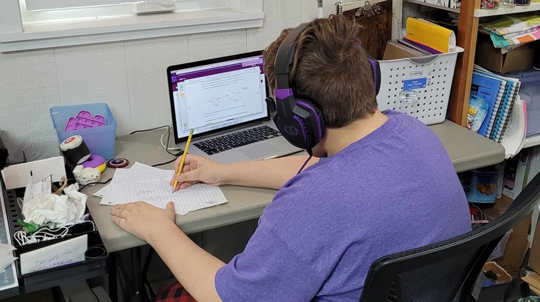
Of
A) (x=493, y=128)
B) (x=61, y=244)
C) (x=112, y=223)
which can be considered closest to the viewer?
(x=61, y=244)

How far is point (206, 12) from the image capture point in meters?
1.99

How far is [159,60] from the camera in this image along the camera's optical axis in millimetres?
1901

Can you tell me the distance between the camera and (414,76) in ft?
6.17

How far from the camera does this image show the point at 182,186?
151 cm

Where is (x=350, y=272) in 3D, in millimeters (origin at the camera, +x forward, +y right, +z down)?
(917, 130, 198)

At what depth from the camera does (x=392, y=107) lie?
6.22 feet

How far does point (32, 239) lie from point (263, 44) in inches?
45.2

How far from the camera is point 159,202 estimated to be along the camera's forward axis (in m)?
1.43

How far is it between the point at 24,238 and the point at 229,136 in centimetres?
78

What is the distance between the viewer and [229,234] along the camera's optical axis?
7.48 feet

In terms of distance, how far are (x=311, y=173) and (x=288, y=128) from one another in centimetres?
12

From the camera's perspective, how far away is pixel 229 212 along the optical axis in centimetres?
142

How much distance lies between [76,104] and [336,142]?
3.64ft

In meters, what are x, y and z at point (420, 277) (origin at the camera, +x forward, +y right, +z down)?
(0.88, 0.23, 0.20)

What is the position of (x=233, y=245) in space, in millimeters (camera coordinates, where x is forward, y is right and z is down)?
(2311, -151, 385)

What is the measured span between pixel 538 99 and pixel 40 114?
170 centimetres

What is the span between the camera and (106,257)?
1.18 m

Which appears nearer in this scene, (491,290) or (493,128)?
(491,290)

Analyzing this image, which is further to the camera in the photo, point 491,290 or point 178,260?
point 491,290

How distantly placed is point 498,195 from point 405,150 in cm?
152

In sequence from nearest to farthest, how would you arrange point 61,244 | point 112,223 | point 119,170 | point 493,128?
point 61,244
point 112,223
point 119,170
point 493,128

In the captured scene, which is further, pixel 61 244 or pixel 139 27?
pixel 139 27
